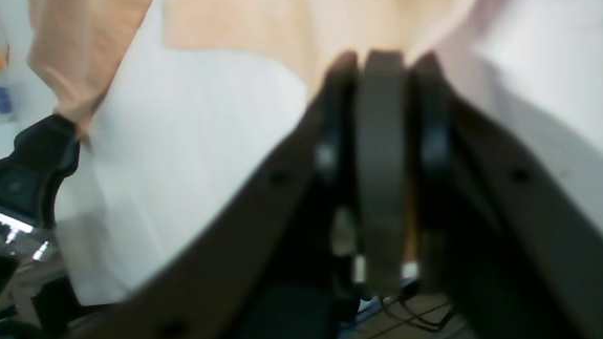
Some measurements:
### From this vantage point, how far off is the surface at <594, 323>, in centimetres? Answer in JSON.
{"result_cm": 5.5}

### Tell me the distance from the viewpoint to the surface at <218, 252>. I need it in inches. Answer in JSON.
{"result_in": 2.9}

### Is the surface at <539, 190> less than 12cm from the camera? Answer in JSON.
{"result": true}

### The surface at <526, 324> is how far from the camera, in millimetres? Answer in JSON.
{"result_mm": 68}

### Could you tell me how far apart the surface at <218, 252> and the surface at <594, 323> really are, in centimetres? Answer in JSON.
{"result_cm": 4.4}

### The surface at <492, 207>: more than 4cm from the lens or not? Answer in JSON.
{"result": true}

